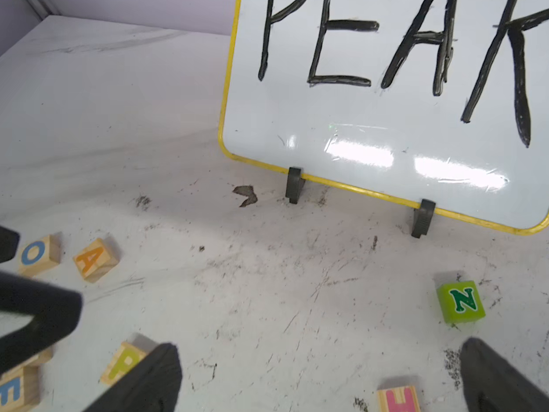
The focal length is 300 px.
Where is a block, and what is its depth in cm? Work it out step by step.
Location: (95, 259)
Endpoints: (84, 249), (104, 274)
Size in the image = √((104 − 84)² + (274 − 249)²) = 32 px
True size ≈ 3.3 cm
Distance from the camera = focal length × true size ÷ size in the image = 300 × 3.3 ÷ 32 = 30.9 cm
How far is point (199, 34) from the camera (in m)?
0.519
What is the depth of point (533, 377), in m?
0.244
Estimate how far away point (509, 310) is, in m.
0.271
